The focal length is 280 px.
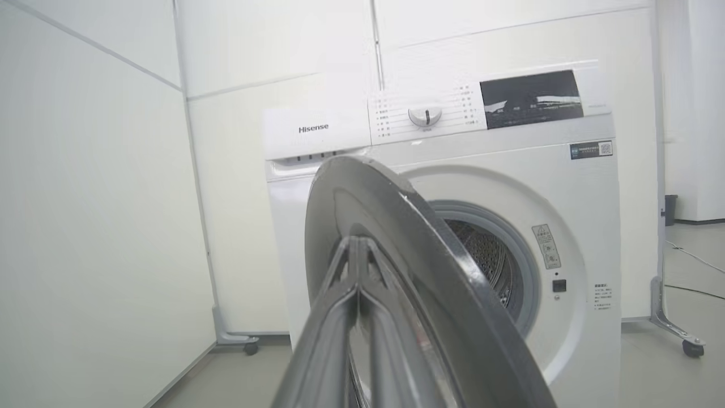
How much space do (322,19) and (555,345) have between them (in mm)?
1173

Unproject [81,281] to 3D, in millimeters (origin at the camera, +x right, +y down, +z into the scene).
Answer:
(-759, 173, 714)

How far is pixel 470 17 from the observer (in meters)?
0.91

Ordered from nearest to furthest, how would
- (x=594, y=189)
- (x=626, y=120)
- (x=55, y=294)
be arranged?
(x=594, y=189), (x=55, y=294), (x=626, y=120)

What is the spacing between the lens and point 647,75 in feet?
2.81

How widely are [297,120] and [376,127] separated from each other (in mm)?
144

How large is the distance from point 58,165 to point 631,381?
1.70 metres

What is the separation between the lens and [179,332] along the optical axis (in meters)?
1.02

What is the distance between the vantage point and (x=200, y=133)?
3.637 ft

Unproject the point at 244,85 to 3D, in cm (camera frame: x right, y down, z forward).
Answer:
(-45.6, -51.2, 105.6)

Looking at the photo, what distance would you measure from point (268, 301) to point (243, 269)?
0.564 ft

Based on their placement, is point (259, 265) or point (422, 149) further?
point (259, 265)

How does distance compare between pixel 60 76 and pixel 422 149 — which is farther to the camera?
pixel 60 76

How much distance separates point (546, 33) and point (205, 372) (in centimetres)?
173.8

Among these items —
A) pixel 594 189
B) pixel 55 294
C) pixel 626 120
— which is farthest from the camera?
pixel 626 120

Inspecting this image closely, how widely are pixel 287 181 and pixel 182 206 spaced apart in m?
0.80

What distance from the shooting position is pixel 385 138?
459 millimetres

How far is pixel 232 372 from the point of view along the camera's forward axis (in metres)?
1.05

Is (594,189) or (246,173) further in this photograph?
(246,173)

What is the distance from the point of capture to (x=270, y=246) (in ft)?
3.71

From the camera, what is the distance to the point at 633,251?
0.95 metres

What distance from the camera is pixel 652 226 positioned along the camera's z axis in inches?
36.61

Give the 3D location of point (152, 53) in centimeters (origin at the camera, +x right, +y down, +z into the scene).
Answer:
(-74.6, -58.4, 94.7)
